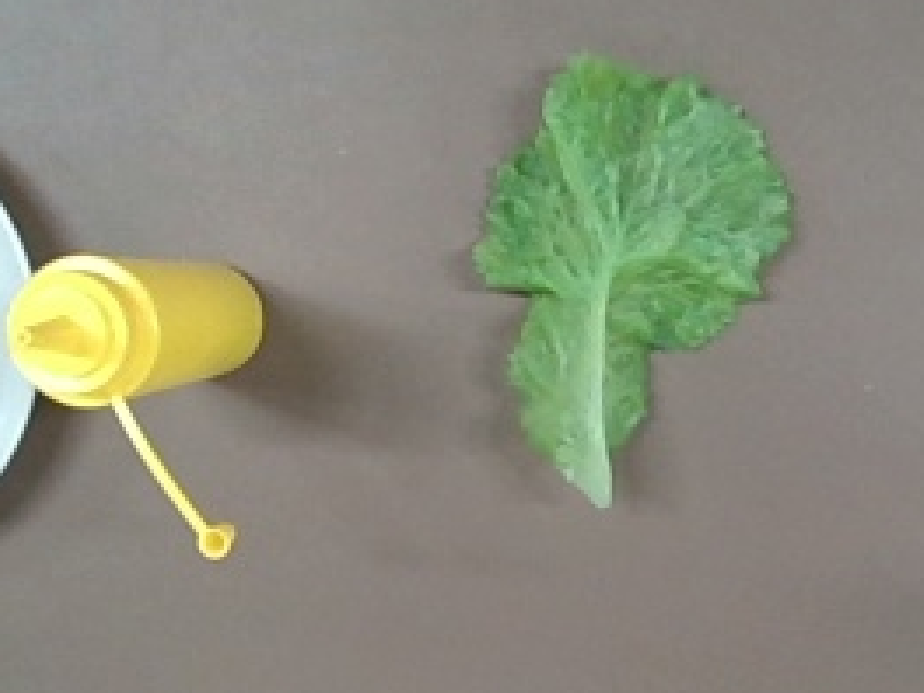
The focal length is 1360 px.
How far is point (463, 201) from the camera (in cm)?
55.4
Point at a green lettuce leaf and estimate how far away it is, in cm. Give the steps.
Pixel: (638, 215)
Edge pixels: (515, 383), (721, 100)
Size in the image = √((721 − 515)² + (383 − 100)²) = 350 px
True size ≈ 13.9 cm
Distance from the camera = focal length × true size ÷ size in the image = 1360 × 13.9 ÷ 350 = 54.0 cm
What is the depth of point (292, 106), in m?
0.552
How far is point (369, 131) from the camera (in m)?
0.552
